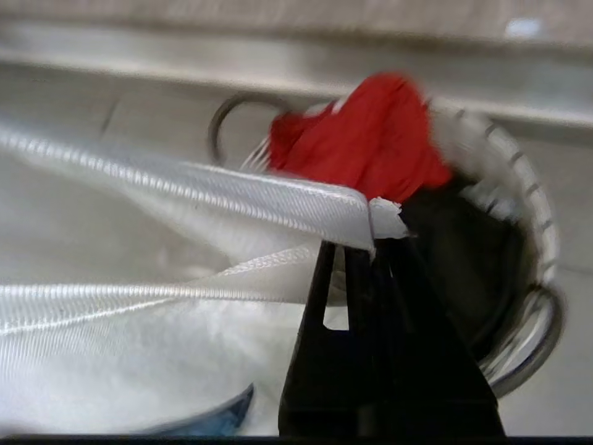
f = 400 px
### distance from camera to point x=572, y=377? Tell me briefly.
Around 59.8 centimeters.

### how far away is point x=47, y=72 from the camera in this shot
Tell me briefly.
It's about 112.1 centimeters away.

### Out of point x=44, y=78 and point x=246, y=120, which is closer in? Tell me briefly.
Point x=246, y=120 is closest.

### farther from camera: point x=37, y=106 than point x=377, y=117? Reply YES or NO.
YES.

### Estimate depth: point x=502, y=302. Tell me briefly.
I'd say 37.8 centimeters.

